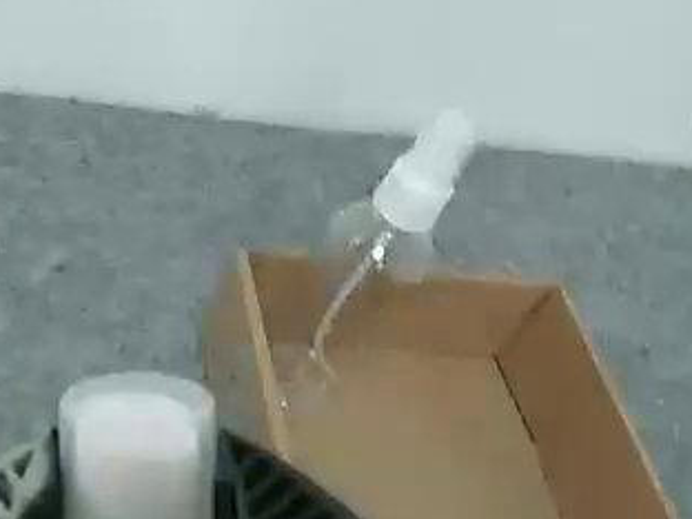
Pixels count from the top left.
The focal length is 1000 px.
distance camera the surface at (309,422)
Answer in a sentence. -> The estimated depth of the surface at (309,422) from the camera is 411 millimetres.
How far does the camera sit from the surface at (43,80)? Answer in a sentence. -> The distance between the lens and the surface at (43,80) is 519 millimetres.
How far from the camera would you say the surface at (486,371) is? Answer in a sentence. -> From the viewpoint of this photo, the surface at (486,371) is 468 millimetres away.
